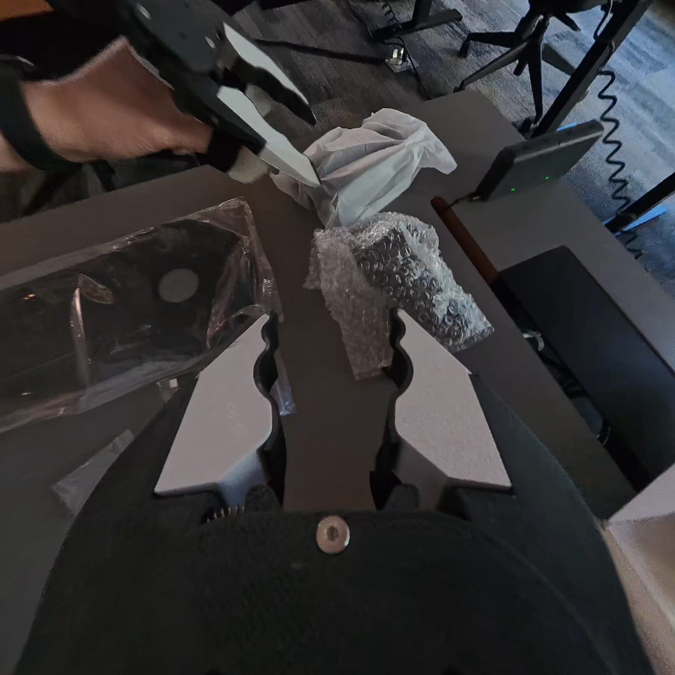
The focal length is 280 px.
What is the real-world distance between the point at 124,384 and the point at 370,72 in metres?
1.941

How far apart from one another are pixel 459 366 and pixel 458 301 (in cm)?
16.4

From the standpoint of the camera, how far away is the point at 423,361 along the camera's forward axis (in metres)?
0.097

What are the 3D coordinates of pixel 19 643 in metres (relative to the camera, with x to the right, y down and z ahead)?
(-0.219, 0.210, 0.195)

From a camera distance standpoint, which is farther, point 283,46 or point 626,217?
point 283,46

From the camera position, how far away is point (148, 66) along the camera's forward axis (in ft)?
0.602

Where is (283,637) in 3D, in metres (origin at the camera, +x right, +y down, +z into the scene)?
(-0.008, 0.042, 0.039)

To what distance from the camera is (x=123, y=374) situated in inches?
10.01

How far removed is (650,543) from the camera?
160mm

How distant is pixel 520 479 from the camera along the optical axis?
2.46 inches

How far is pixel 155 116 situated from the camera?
0.210 metres

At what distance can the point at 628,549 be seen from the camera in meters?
0.156

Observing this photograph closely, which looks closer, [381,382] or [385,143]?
[381,382]

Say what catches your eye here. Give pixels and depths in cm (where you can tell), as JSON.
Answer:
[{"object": "dark mat", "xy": [591, 347], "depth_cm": 28.7}, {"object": "coiled cable", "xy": [614, 128]}, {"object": "white bag", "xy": [365, 157], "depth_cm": 28.4}]

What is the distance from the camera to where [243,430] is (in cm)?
7.4

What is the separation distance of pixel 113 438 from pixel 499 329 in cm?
36.8

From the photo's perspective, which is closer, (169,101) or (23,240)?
(169,101)

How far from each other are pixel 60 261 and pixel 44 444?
17.8 centimetres
